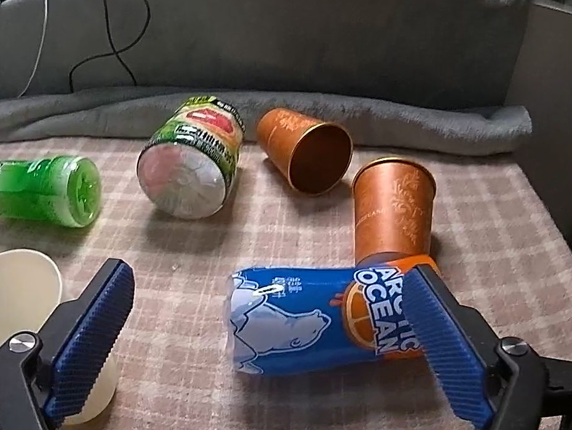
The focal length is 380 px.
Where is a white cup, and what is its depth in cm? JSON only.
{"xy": [15, 290], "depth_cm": 17.7}
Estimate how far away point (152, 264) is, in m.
0.293
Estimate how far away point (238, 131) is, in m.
0.359
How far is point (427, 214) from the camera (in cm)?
26.0
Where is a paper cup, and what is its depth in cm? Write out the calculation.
Pixel: (312, 159)
Edge pixels: (257, 139), (347, 167)
Apparent span = sqrt((347 - 257)**2 + (167 - 139)**2) = 94 px
Real span ~ 9.4 cm
Distance from the camera = focal length * real span / apparent span = 380 * 9.4 / 94 = 38.0 cm
